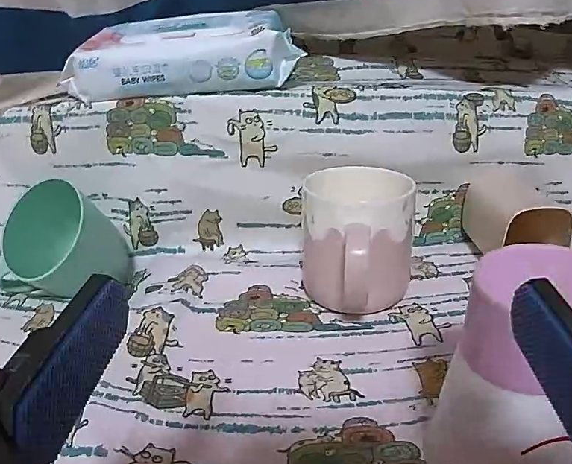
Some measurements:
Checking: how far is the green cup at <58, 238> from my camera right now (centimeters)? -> It's roughly 37.8cm from the lens.
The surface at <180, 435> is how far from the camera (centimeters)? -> The camera is 23.2cm from the surface at <180, 435>.
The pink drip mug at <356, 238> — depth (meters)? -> About 0.292m from the camera.
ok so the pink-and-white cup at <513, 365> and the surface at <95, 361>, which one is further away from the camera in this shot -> The pink-and-white cup at <513, 365> is farther.
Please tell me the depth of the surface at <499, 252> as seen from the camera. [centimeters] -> Depth: 18.4cm.
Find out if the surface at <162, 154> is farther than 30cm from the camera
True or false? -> true
